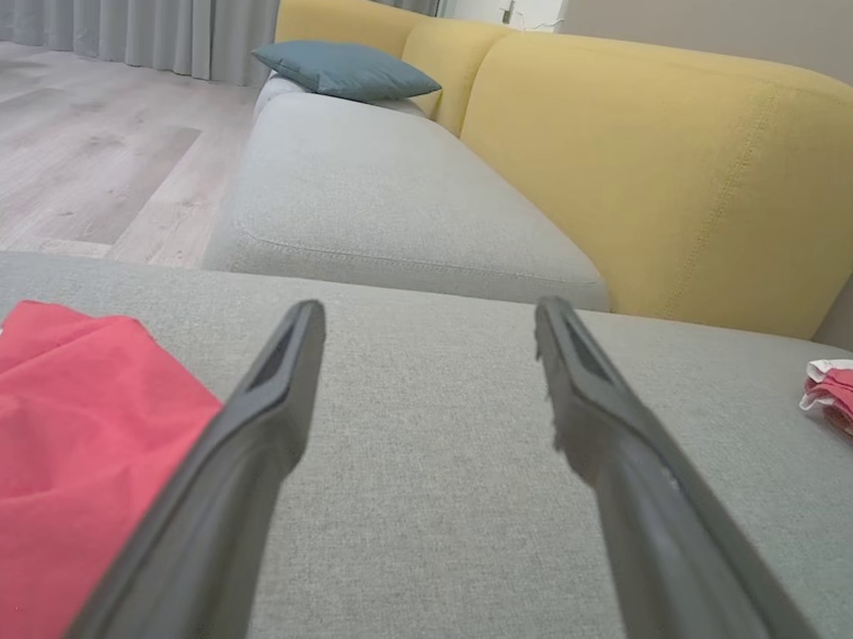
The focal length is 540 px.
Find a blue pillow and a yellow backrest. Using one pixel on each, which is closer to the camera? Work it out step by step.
Blue pillow: at (350, 71), depth ≈ 167.1 cm
Yellow backrest: at (705, 161), depth ≈ 70.1 cm
Compare the depths: 70.1 < 167.1
Closer to the camera: yellow backrest
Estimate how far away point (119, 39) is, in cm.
326.8
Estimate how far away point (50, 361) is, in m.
0.240
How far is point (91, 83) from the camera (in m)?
2.610
